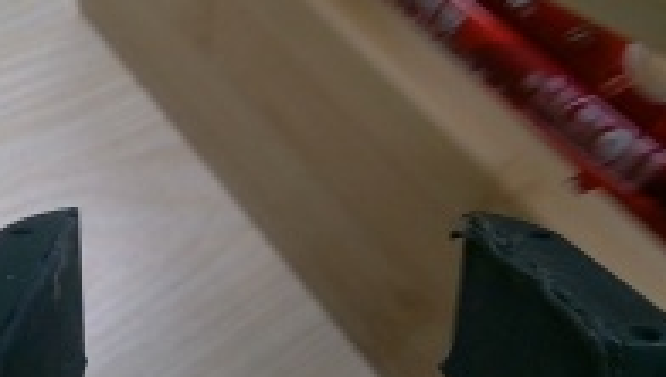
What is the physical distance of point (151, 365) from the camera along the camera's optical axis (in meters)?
0.163

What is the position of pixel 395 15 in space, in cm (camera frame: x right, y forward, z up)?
(1.0, 13.5, 3.0)

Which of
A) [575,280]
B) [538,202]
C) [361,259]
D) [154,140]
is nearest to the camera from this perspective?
[575,280]

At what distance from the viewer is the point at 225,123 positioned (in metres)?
0.180

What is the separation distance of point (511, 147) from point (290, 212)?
0.067m

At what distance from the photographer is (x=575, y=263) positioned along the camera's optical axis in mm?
88

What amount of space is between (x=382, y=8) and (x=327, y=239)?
5.4cm

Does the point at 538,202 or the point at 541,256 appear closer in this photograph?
the point at 541,256

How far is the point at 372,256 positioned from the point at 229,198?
2.15 inches

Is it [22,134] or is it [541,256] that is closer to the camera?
[541,256]

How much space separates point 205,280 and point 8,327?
0.365 feet

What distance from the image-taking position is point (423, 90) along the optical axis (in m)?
0.125

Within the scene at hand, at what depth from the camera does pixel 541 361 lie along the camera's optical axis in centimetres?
8.3

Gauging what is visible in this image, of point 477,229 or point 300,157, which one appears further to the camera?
point 300,157

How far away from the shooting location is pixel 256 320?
17.6 centimetres

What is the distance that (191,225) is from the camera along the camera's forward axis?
0.188m

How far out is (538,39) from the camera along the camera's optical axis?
0.144 meters

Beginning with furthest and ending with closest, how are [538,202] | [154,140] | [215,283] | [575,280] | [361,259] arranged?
[154,140] > [215,283] > [361,259] > [538,202] > [575,280]

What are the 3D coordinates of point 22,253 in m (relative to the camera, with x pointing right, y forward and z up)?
(-0.037, 0.083, -0.008)

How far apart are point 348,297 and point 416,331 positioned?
0.021 metres

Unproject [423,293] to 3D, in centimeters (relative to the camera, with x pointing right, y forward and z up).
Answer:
(1.7, 14.7, -2.1)

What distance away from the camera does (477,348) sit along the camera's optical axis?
95mm

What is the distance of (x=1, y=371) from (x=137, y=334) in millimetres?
104
